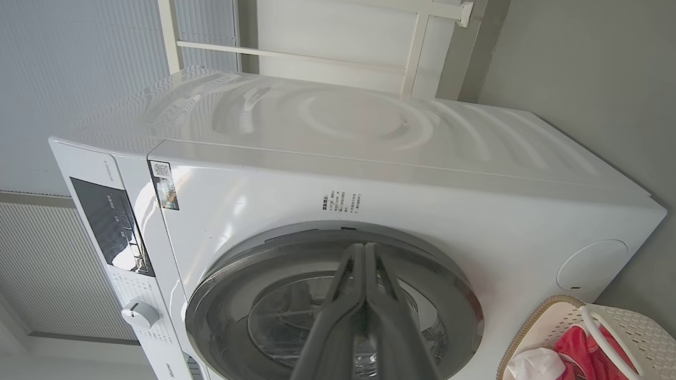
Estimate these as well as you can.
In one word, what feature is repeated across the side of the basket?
Holes

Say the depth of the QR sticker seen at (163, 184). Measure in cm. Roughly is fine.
Approximately 39 cm.

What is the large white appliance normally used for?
Washing clothes

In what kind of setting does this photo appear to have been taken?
It appears to have been taken in an indoor laundry area.

